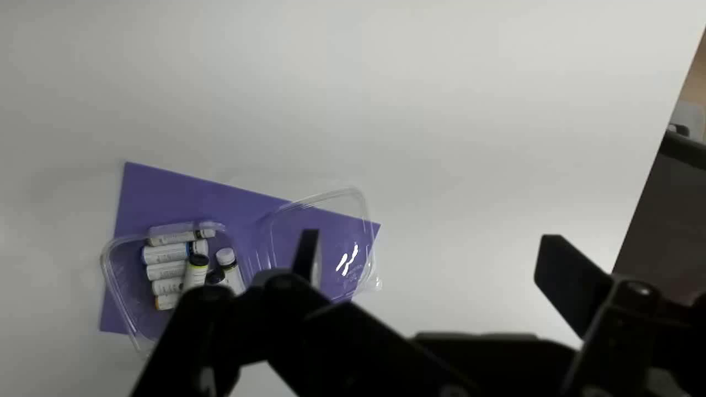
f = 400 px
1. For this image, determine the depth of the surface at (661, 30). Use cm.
About 50.8 centimeters
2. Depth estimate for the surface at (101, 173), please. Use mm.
About 468 millimeters
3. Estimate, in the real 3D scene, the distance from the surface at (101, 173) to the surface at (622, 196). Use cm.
About 71.1 centimeters
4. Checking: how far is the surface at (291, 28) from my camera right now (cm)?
About 43.7 centimeters
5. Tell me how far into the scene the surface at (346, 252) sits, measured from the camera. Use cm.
About 57.0 centimeters
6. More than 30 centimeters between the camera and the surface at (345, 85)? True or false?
True
